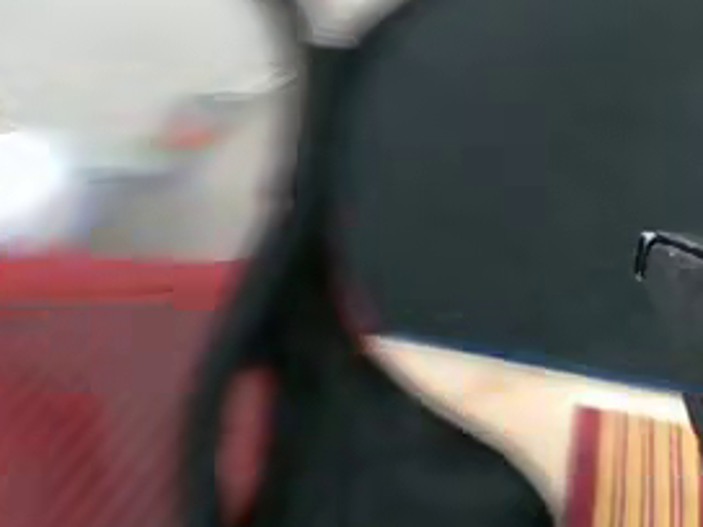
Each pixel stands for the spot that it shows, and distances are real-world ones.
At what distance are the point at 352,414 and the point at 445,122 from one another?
3.37 inches

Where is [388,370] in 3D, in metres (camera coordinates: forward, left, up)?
(0.221, -0.007, -0.022)

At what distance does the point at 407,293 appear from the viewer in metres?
0.23

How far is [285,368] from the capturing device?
0.22m

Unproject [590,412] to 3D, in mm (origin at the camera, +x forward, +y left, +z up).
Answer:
(214, -47, -29)

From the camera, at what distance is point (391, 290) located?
233 millimetres

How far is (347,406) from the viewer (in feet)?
0.71

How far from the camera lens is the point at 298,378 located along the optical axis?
0.22 meters

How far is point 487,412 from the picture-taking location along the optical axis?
0.708 feet

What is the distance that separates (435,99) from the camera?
0.27 meters

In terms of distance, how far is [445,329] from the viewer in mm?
228

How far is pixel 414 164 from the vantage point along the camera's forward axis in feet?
0.83

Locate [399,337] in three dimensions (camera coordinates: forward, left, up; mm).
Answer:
(226, -10, -16)
